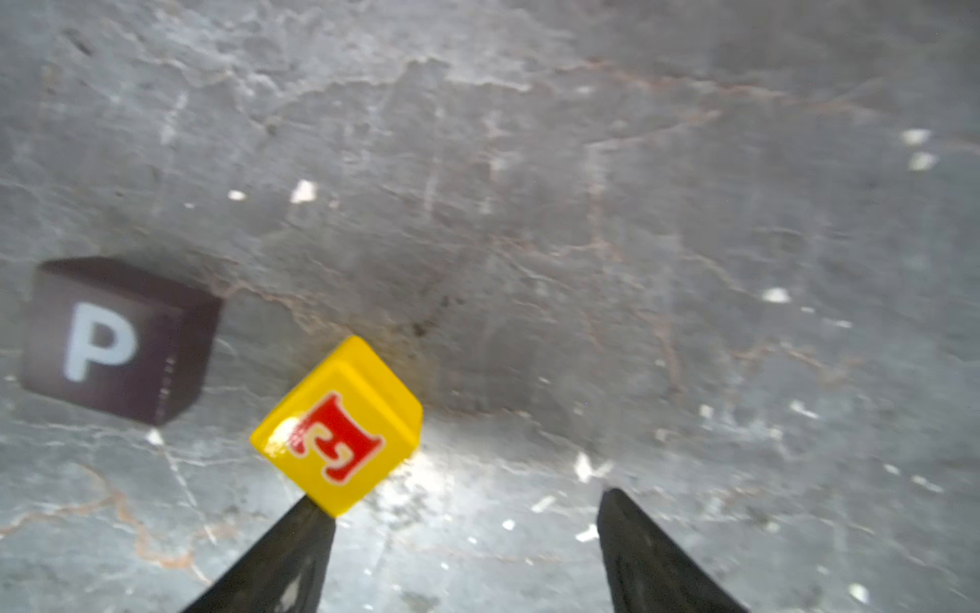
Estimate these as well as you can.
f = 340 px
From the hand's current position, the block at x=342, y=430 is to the left.
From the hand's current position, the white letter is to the left.
